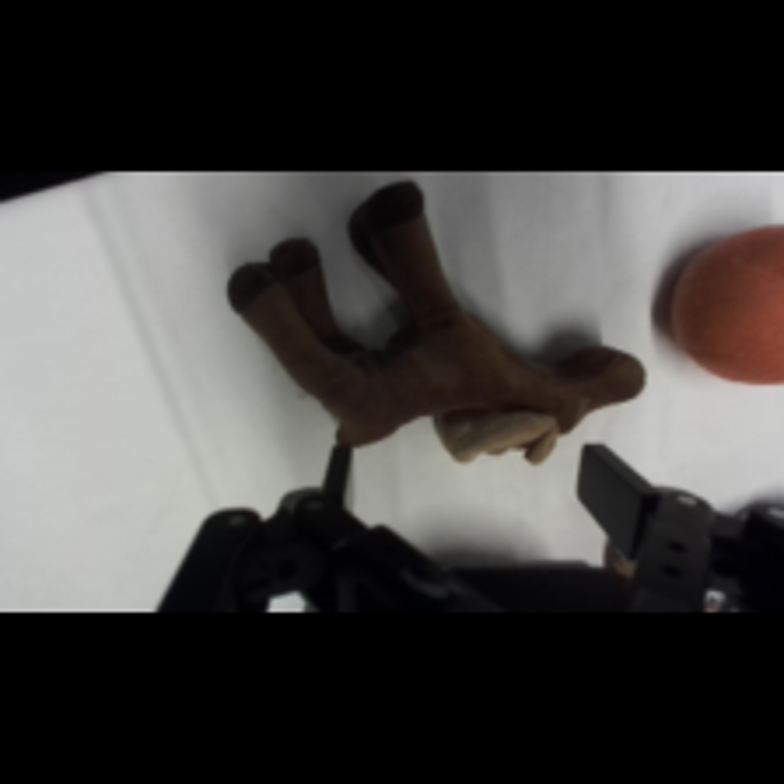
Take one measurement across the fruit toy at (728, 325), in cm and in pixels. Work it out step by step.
Real size ≈ 7.9 cm
Edges: (728, 239), (728, 376)
Size in the image = 376 − 239 = 137 px
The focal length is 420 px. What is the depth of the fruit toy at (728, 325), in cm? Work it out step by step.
Depth = focal length × real size / size in the image = 420 × 7.9 / 137 = 24.2 cm
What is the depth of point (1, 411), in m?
0.261
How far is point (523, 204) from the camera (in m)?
0.256
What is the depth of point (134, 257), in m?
0.243
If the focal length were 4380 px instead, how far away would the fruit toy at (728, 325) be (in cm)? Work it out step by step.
Depth = focal length × real size / size in the image = 4380 × 7.9 / 137 = 252.6 cm
